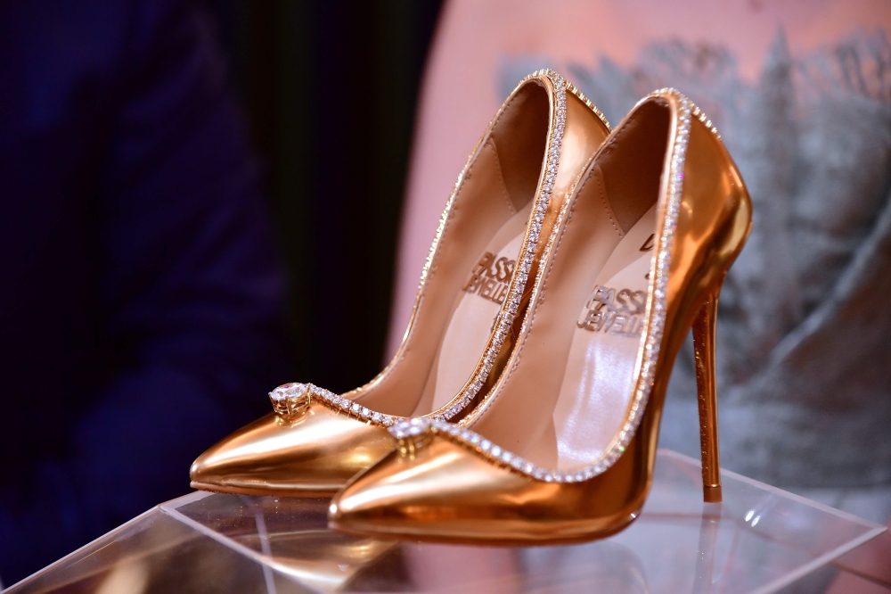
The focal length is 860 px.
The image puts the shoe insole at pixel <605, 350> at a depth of thirty-seven centimetres.
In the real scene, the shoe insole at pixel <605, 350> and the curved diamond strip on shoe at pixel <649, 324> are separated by six centimetres, point to point.
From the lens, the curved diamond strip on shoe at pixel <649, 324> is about thirty-one centimetres away.
